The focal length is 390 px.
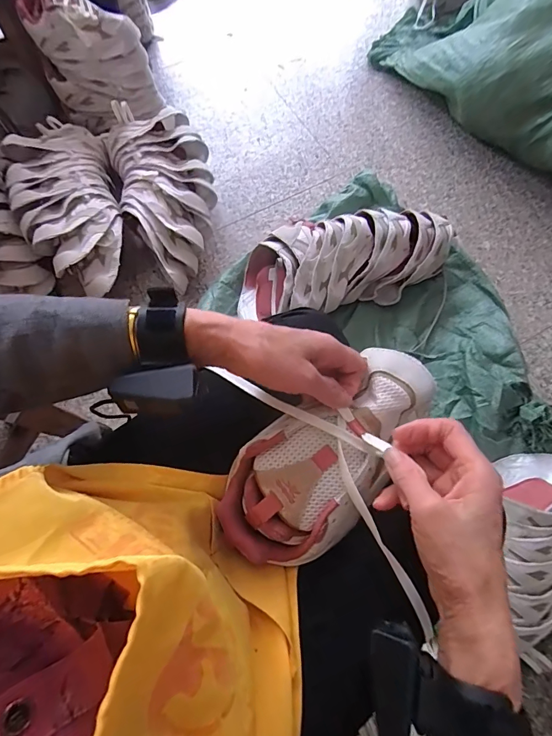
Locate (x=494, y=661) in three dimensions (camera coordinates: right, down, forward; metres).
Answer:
(0.122, 0.164, 0.218)

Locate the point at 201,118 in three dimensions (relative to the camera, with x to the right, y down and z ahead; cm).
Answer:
(-18.1, -60.5, 94.8)

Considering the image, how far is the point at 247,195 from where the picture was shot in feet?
2.89

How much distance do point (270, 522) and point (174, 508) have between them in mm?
79

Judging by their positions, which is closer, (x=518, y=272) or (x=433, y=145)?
(x=518, y=272)

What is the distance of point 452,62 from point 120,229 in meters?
0.73

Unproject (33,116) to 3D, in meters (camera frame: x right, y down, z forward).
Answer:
(-0.536, -0.557, 0.866)

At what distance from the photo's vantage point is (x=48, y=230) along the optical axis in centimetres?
69.3

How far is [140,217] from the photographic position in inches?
28.75

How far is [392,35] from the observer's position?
3.296 ft

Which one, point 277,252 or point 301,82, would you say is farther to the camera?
point 301,82

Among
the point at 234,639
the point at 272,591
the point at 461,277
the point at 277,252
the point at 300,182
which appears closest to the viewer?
the point at 234,639

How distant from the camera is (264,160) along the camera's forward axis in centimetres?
90.5

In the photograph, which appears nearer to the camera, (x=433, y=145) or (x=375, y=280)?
(x=375, y=280)

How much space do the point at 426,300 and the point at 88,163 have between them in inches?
28.37

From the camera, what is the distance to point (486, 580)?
0.758ft

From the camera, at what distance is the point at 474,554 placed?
23.4 centimetres

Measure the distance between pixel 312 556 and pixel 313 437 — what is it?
3.98 inches

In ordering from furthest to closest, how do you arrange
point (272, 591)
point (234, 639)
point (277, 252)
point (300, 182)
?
point (300, 182)
point (277, 252)
point (272, 591)
point (234, 639)

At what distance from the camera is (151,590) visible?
0.16 meters

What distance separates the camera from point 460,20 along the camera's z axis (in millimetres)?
943

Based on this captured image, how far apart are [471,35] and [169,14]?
75.5 centimetres

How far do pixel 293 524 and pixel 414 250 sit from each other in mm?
606
